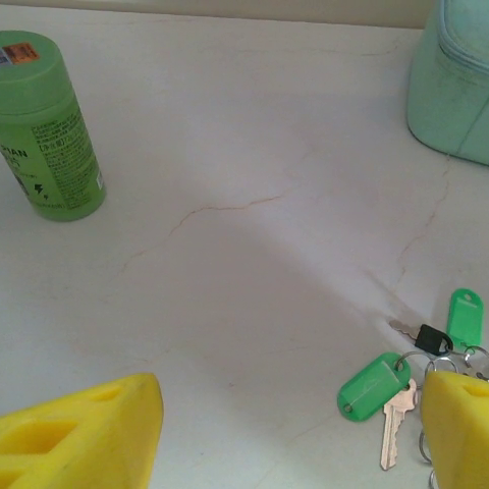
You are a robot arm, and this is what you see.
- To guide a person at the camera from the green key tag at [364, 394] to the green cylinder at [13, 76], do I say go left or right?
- left
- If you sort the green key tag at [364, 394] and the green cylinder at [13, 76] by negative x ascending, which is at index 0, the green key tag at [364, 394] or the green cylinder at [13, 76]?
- the green key tag
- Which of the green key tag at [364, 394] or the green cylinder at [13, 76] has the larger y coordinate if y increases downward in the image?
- the green key tag
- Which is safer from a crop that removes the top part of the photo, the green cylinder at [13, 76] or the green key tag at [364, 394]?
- the green key tag
